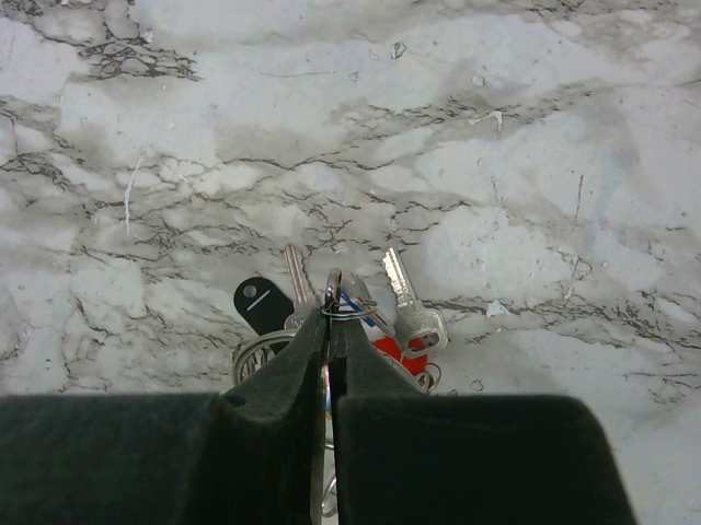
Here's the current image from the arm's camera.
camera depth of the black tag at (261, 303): 0.213 metres.
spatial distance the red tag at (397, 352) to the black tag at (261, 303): 0.071 metres.
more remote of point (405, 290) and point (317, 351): Point (405, 290).
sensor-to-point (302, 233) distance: 0.213 metres.
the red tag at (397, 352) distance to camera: 0.196 metres.
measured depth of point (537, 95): 0.200 metres.
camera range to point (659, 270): 0.193 metres.
